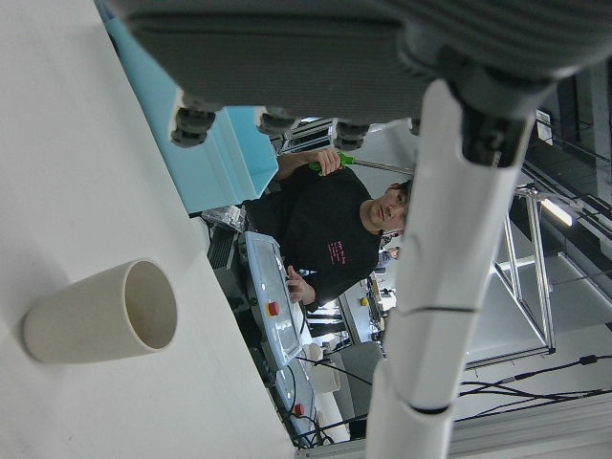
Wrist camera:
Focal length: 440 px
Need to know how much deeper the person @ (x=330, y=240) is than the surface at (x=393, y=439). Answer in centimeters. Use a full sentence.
Subtracting the depth of the surface at (x=393, y=439) from that of the person @ (x=330, y=240) gives 155.7 cm.

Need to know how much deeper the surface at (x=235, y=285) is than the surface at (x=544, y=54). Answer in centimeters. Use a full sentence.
Subtracting the depth of the surface at (x=544, y=54) from that of the surface at (x=235, y=285) gives 83.0 cm.

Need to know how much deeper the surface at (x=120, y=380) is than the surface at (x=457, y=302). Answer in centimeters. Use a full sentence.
Subtracting the depth of the surface at (x=457, y=302) from that of the surface at (x=120, y=380) gives 36.9 cm.

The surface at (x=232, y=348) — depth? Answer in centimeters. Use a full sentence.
Along the camera's viewing axis, the surface at (x=232, y=348) is 74.8 cm out.

